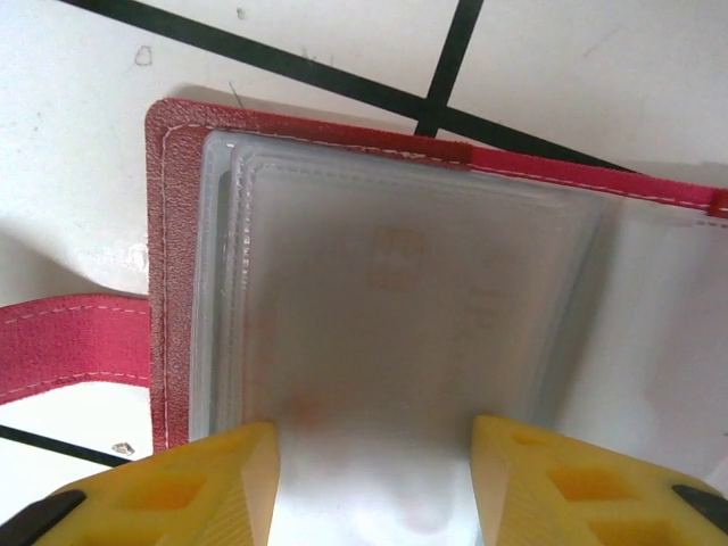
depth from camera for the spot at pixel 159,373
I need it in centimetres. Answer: 9.6 centimetres.
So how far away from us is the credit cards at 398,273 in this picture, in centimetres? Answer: 8.0 centimetres.
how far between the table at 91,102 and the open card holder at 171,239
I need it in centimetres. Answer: 2.8 centimetres.
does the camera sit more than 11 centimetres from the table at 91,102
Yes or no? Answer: No.
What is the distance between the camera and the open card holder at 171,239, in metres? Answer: 0.089 metres.
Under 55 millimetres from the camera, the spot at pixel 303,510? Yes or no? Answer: No.
